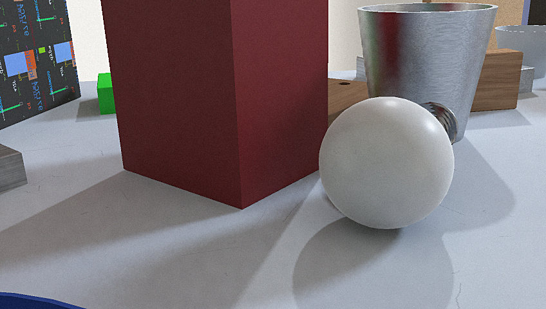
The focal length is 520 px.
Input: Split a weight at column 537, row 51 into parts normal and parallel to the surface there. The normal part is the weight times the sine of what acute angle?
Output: 14 deg
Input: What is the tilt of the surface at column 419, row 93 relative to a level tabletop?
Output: 81 deg
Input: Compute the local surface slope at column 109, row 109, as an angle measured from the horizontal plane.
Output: 90 deg
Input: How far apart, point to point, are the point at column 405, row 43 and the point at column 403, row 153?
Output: 11.8 centimeters
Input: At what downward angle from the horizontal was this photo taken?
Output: 19 deg
